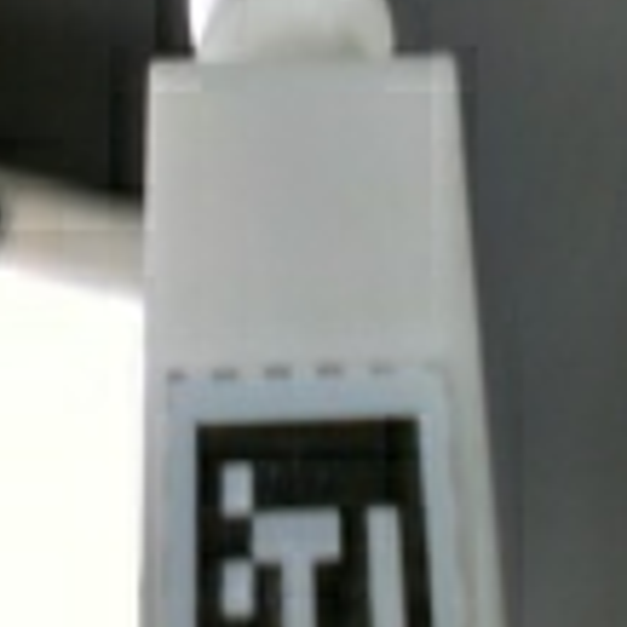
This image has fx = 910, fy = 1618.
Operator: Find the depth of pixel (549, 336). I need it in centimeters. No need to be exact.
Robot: about 23 centimeters
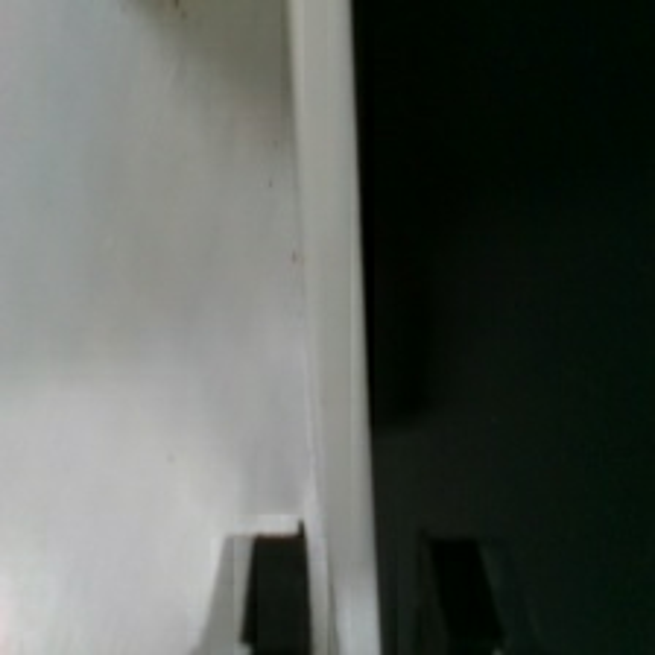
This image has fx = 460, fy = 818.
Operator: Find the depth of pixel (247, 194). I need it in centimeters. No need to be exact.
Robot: about 8 centimeters
